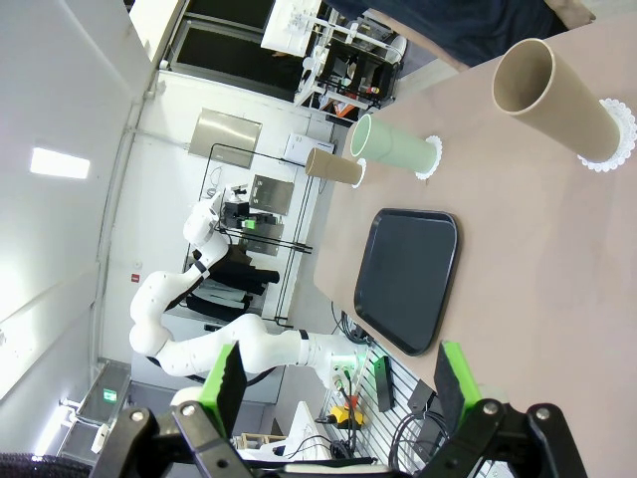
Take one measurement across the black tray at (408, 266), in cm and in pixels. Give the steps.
Physical span ≈ 26.5 cm
Edges: (390, 339), (421, 211)
Apparent span = √((421 - 390)² + (339 - 211)²) = 132 px
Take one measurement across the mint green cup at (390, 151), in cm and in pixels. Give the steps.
Physical span ≈ 7.4 cm
Edges: (385, 164), (401, 130)
Apparent span = √((401 - 385)² + (164 - 130)²) = 38 px
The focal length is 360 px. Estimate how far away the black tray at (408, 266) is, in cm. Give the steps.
Distance = focal length · physical span / apparent span = 360 · 26.5 / 132 = 72.3 cm
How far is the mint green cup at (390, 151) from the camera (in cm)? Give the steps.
Distance = focal length · physical span / apparent span = 360 · 7.4 / 38 = 70.1 cm
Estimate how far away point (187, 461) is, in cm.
9.9
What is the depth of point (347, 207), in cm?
110.2
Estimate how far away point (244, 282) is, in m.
4.359
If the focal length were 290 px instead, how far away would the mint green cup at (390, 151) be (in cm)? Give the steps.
Distance = focal length · physical span / apparent span = 290 · 7.4 / 38 = 56.5 cm
